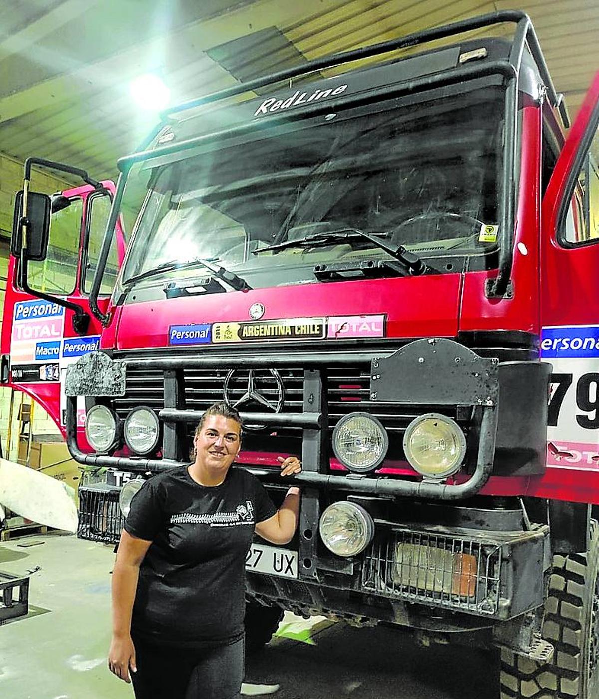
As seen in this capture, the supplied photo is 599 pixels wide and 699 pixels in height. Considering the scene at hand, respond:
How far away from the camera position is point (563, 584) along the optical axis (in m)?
2.73

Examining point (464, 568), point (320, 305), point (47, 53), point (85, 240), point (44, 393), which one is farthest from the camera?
point (47, 53)

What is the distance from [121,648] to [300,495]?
810mm

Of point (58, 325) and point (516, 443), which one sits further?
point (58, 325)

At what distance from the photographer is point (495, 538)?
2.22m

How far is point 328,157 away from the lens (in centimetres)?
317

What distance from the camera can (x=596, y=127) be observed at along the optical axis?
259cm

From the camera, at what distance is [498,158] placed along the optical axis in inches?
108

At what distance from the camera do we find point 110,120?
737 centimetres

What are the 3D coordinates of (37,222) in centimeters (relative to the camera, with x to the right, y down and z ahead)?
(-138, -67, 356)

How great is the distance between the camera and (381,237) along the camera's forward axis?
9.36ft

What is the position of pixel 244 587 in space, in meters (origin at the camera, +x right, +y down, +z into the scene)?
(-0.20, 0.87, 2.47)

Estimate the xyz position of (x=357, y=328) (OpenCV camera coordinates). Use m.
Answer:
(0.22, -0.08, 2.64)

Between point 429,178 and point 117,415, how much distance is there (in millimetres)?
1799

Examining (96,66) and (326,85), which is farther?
(96,66)

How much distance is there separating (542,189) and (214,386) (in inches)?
62.8

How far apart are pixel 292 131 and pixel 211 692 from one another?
239cm

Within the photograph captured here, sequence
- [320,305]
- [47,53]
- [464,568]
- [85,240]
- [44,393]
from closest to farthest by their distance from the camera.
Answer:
1. [464,568]
2. [320,305]
3. [85,240]
4. [44,393]
5. [47,53]

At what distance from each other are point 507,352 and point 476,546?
68 cm

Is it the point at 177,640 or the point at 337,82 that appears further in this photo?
the point at 337,82

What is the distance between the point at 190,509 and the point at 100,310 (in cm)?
165

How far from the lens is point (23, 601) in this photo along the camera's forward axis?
16.1 feet

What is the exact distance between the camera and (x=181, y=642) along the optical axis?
231 centimetres
